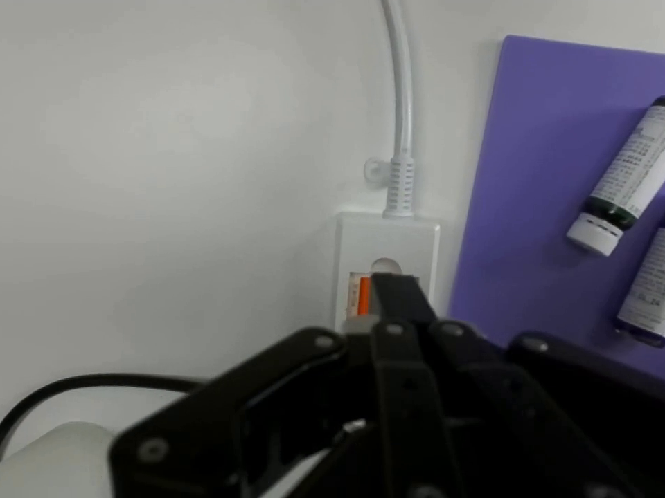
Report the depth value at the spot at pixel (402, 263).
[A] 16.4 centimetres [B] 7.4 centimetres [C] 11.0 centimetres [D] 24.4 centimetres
[D] 24.4 centimetres
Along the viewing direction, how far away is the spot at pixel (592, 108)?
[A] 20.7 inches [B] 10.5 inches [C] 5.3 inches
[B] 10.5 inches
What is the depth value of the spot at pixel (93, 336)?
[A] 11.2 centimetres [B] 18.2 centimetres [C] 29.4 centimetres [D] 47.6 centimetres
[C] 29.4 centimetres
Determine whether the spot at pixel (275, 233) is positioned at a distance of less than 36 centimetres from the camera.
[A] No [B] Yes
[B] Yes
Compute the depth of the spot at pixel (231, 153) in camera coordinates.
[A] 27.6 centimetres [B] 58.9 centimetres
[A] 27.6 centimetres
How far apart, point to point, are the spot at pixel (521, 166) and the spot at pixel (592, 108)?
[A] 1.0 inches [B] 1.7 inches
[B] 1.7 inches
